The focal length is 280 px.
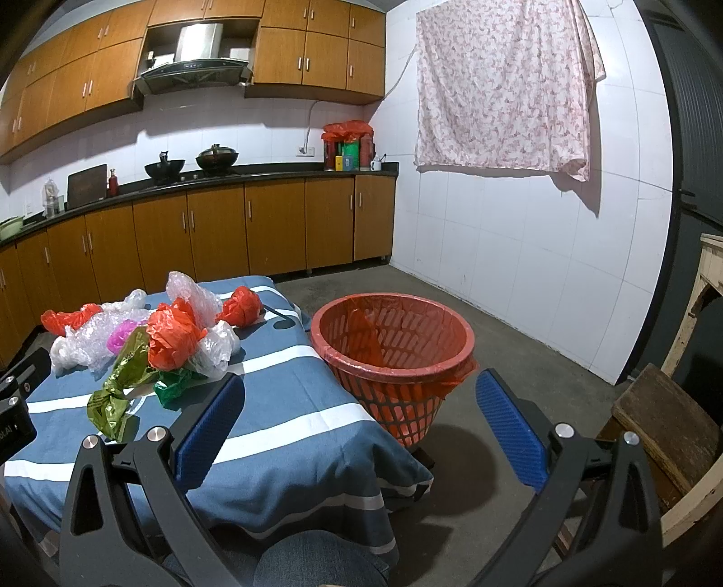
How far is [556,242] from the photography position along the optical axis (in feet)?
3.59

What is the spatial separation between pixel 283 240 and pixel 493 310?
1.43 m

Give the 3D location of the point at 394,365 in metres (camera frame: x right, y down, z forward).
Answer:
(0.076, 0.164, 0.625)

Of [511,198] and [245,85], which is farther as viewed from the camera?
[245,85]

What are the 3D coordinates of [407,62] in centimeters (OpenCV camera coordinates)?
(36.6, -181.0, 159.8)

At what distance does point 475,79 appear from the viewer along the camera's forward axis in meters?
1.17

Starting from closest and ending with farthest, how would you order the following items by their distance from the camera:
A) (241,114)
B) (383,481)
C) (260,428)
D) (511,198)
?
(260,428) → (383,481) → (511,198) → (241,114)

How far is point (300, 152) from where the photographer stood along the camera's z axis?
214.2cm

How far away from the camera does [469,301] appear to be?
5.521ft

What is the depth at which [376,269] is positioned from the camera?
2.25 m

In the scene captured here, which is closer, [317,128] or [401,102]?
[401,102]

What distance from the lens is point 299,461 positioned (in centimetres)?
22.3

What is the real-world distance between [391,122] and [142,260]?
2.10 meters

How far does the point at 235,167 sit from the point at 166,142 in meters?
0.65

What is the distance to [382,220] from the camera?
215.5cm

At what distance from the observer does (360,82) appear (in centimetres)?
179.0

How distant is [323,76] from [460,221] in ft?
4.95

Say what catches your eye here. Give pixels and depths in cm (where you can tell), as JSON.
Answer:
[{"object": "floral cloth", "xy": [502, 86], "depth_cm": 104.3}, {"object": "worn wooden stool", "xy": [668, 425]}, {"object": "red basket", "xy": [393, 356], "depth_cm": 62.1}]
